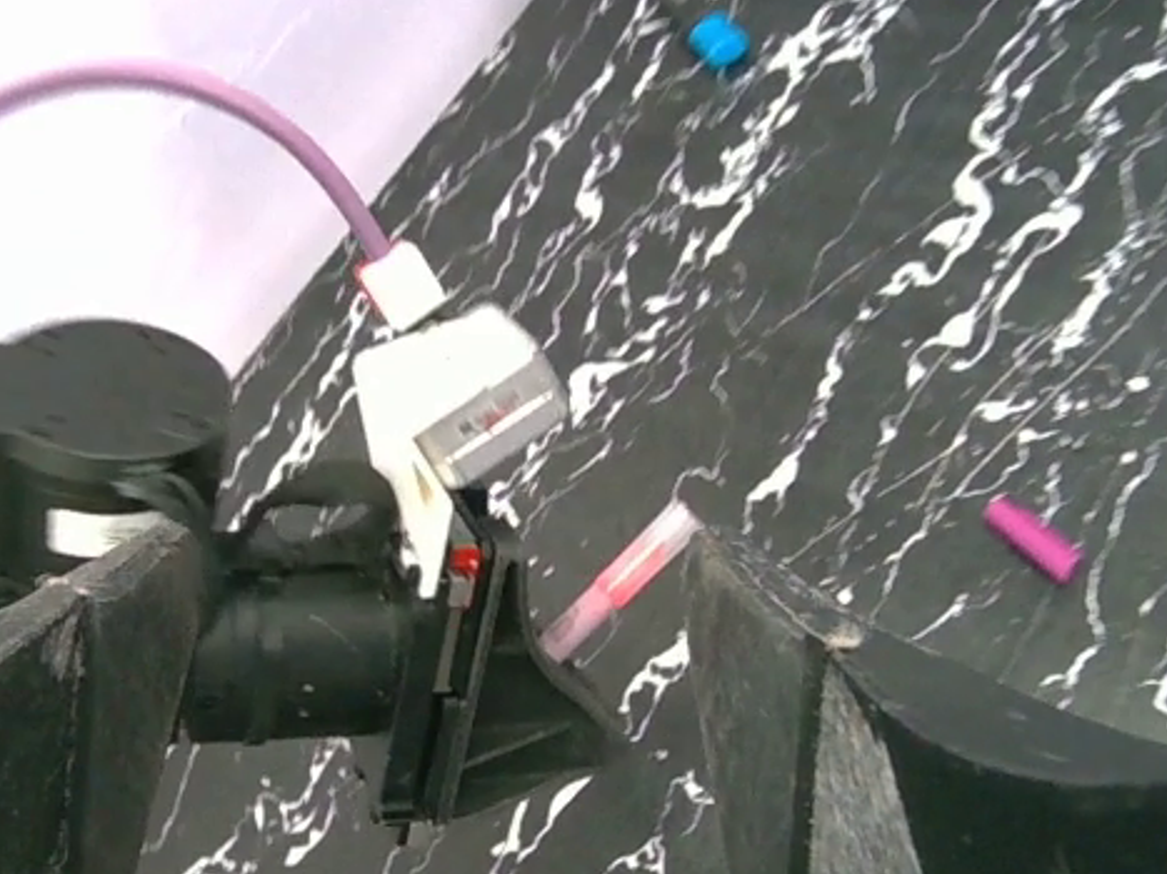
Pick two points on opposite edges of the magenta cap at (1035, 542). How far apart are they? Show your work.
True size ≈ 4.3 cm
Opposite edges: (986, 505), (1078, 574)
Apparent size = sqrt((1078 - 986)^2 + (574 - 505)^2) = 115 px
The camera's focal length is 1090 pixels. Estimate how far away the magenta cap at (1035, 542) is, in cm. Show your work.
Distance = focal length * true size / apparent size = 1090 * 4.3 / 115 = 40.8 cm
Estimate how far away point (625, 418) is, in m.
0.568
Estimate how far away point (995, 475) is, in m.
0.460
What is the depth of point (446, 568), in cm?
29.9
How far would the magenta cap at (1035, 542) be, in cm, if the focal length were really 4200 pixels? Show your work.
Distance = focal length * true size / apparent size = 4200 * 4.3 / 115 = 157.0 cm
